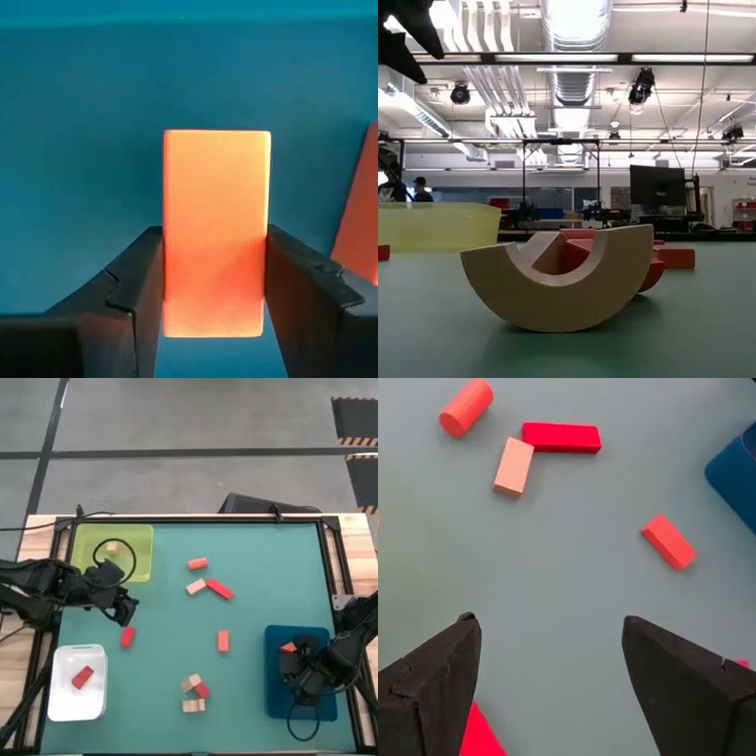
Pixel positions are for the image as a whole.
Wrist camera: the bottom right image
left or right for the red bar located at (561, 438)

Right.

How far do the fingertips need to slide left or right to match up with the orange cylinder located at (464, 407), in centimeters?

Left: 7.0 centimeters.

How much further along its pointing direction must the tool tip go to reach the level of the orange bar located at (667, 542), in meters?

Around 0.266 meters.

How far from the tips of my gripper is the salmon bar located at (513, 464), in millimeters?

Around 272 millimeters.

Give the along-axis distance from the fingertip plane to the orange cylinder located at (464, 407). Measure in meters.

Around 0.278 meters.

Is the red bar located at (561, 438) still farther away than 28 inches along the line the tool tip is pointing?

No.

